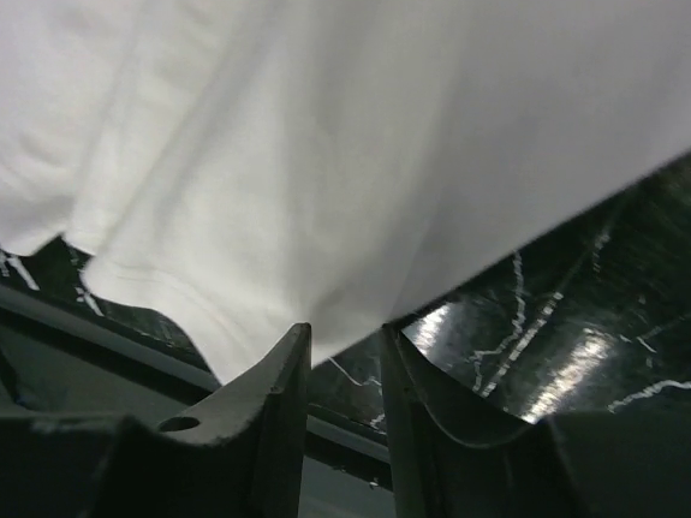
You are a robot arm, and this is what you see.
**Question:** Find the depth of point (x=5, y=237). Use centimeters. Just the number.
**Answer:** 15.0

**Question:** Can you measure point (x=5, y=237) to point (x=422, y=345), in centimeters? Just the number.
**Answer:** 13.8

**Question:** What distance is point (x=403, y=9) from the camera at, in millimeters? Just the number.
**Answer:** 96

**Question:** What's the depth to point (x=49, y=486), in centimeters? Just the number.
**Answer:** 3.1

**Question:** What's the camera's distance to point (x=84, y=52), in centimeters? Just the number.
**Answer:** 12.7

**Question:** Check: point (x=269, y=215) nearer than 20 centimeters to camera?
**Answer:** yes

